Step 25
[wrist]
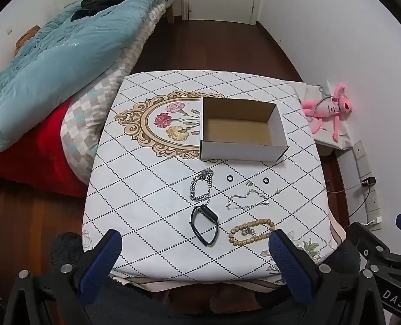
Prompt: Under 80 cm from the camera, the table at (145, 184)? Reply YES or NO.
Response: YES

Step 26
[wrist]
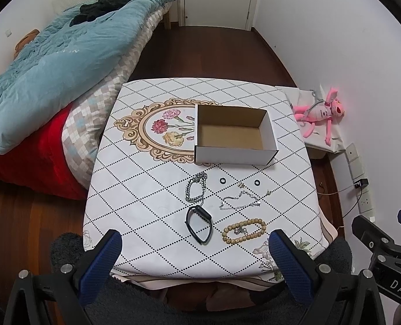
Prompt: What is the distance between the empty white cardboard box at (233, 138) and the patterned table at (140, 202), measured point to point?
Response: Estimated: 27.2 cm.

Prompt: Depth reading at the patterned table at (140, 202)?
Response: Maybe 36.1 cm.

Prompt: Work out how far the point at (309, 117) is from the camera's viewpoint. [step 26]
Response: Depth: 83.9 cm.

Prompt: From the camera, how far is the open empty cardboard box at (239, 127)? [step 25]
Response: It's about 42.2 cm away.

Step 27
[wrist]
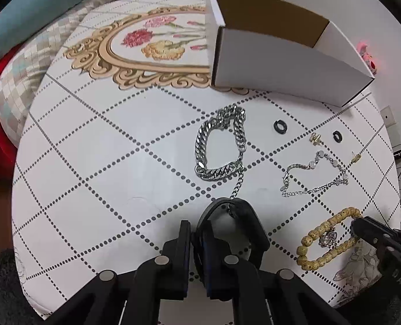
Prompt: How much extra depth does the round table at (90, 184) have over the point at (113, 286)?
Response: 7.9 cm.

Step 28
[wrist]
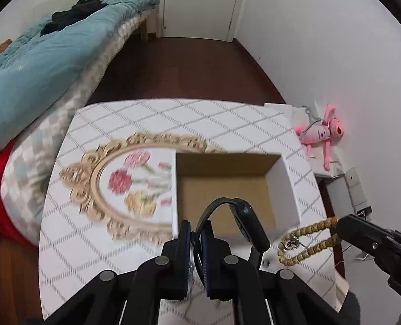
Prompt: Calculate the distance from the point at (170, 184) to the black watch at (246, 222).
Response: My estimate is 21.3 cm.

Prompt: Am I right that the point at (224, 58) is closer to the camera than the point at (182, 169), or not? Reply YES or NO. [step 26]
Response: NO

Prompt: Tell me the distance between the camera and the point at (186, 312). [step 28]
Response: Roughly 18.9 cm from the viewpoint.

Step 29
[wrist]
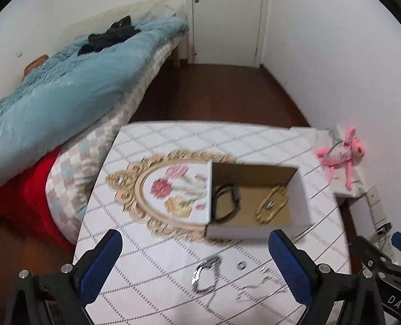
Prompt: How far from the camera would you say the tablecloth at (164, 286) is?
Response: 23.2 cm from the camera.

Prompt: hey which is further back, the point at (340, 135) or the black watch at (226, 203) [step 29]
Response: The point at (340, 135) is more distant.

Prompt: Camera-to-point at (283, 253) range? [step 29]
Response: It's 8.4 cm away.

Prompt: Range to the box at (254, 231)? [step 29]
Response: It's 25.3 cm away.

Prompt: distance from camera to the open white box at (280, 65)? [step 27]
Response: The depth is 13.6 cm.

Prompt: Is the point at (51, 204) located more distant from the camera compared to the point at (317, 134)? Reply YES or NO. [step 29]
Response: NO

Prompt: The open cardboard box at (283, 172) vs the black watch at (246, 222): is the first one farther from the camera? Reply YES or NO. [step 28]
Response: YES

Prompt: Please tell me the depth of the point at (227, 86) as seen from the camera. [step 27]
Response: The point at (227, 86) sits about 16.7 cm away.

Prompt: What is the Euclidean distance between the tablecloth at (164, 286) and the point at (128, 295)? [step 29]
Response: I get 6.4 cm.

